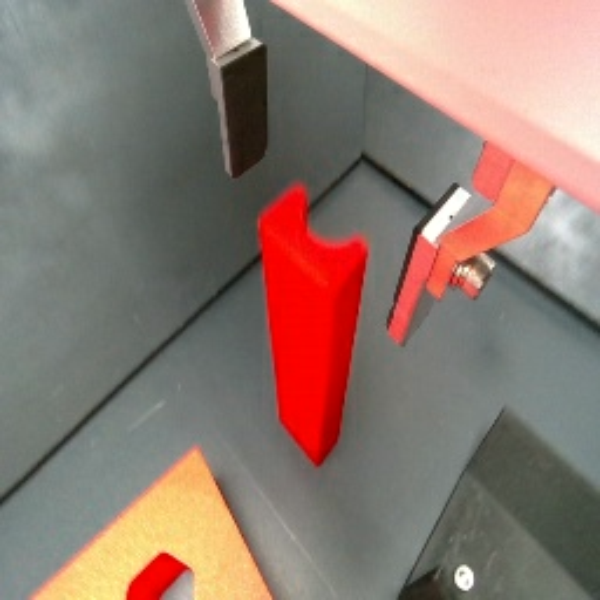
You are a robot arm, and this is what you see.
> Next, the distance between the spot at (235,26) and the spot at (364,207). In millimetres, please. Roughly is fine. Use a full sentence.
The spot at (235,26) and the spot at (364,207) sit about 255 mm from each other.
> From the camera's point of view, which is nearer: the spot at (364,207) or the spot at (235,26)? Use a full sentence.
Comparing the spot at (364,207) with the spot at (235,26), the nearer to the camera is the spot at (235,26).
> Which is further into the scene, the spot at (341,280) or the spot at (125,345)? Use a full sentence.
Between the spot at (341,280) and the spot at (125,345), the object deeper in the scene is the spot at (125,345).
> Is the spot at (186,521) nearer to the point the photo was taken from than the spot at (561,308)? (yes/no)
yes
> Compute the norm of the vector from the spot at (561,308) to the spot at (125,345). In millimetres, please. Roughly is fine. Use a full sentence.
distance from the spot at (561,308) to the spot at (125,345) is roughly 353 mm
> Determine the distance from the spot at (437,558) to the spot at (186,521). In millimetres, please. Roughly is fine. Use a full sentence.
The Euclidean distance from the spot at (437,558) to the spot at (186,521) measures 148 mm.
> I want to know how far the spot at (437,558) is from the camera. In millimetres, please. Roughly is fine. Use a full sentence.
In this image, the depth of the spot at (437,558) is roughly 218 mm.
